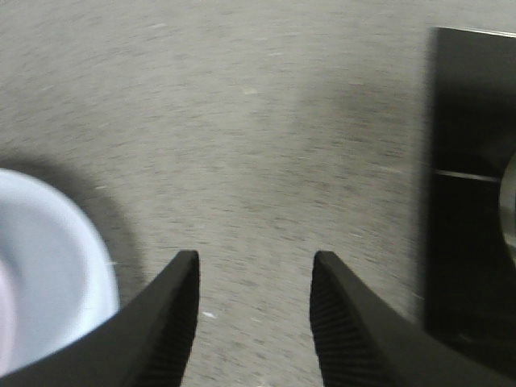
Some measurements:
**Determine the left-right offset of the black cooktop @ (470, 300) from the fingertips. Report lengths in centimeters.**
Right: 15.0 cm.

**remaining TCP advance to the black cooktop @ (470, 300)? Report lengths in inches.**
5.1 in.

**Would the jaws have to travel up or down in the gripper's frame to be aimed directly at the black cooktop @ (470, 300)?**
Down.

